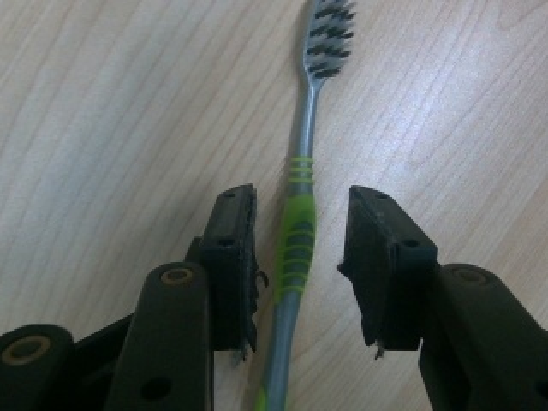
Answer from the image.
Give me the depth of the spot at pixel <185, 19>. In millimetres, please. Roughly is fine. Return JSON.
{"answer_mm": 123}

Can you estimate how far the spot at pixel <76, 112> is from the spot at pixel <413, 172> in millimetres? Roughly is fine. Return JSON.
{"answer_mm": 119}

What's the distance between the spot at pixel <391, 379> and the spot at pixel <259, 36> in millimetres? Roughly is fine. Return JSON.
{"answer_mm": 136}

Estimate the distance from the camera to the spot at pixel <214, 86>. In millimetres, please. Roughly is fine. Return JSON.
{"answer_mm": 127}

